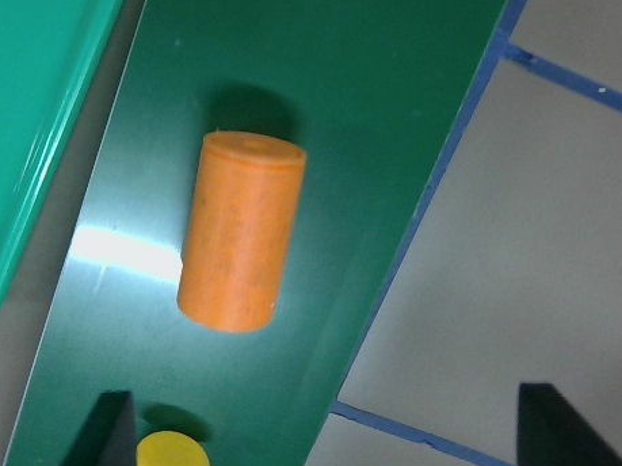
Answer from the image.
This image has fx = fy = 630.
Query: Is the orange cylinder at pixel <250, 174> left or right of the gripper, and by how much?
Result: That's 0.9 in to the left.
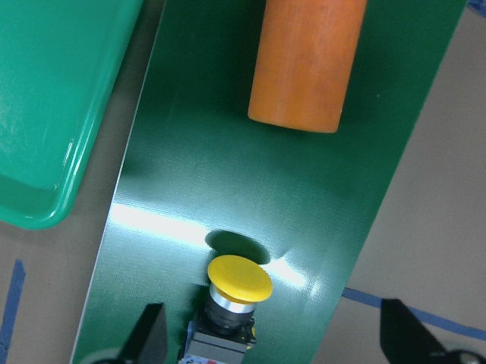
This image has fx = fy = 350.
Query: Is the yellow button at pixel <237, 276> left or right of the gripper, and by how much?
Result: That's 0.6 in to the left.
